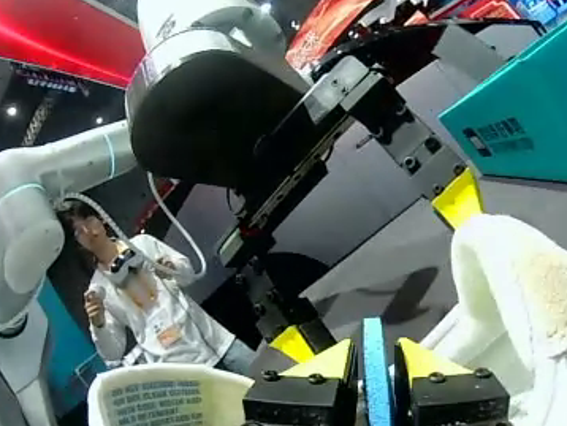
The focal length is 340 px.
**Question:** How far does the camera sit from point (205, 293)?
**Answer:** ~267.7 cm

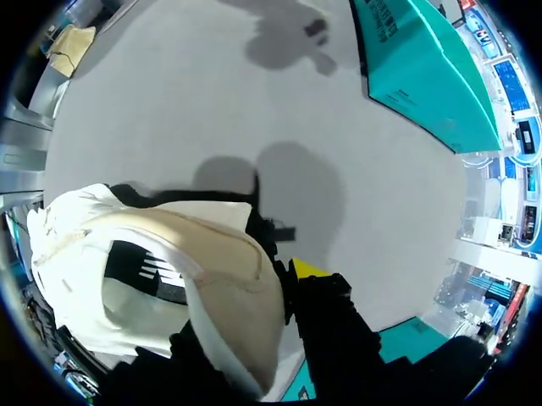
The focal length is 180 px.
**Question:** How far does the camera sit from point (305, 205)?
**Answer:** ~20.1 cm

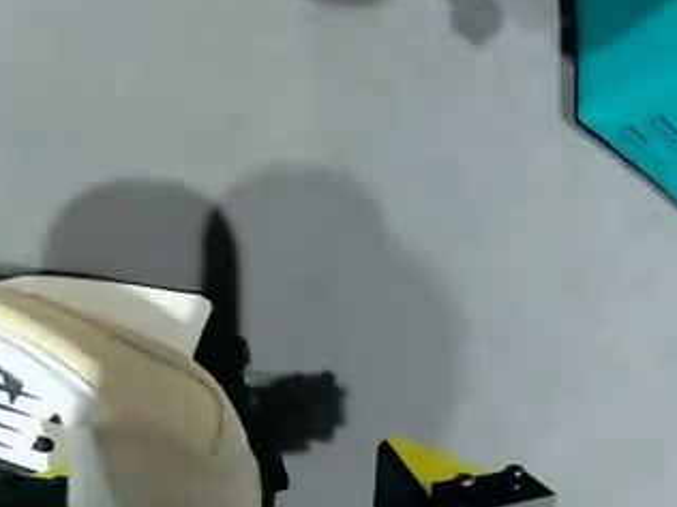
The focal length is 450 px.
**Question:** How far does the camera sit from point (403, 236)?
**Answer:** ~18.2 cm

